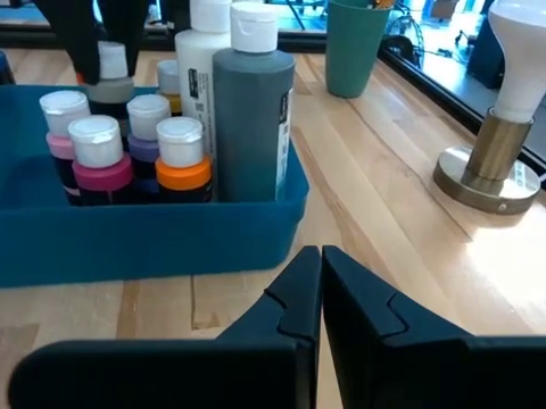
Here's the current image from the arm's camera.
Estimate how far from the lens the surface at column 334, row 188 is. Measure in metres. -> About 0.357 metres.
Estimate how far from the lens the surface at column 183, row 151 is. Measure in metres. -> About 0.220 metres.
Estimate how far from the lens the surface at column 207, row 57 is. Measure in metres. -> About 0.237 metres.
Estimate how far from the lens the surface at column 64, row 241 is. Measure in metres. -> About 0.223 metres.
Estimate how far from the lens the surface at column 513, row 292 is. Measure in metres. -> About 0.263 metres.
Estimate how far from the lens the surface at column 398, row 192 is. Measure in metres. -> About 0.355 metres.
